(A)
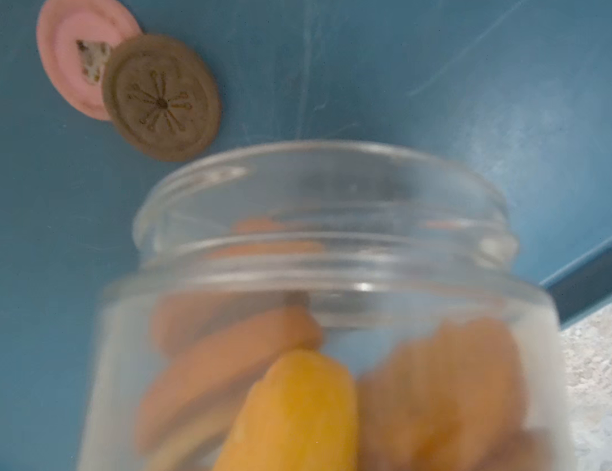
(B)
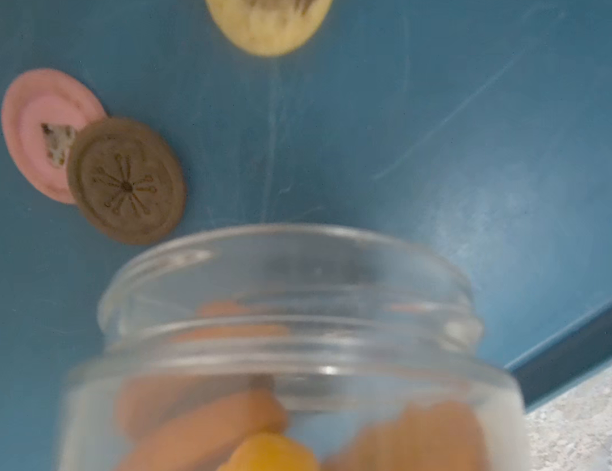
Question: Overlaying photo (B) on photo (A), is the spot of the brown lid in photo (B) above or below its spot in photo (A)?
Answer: Below.

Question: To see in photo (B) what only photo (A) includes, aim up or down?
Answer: Down.

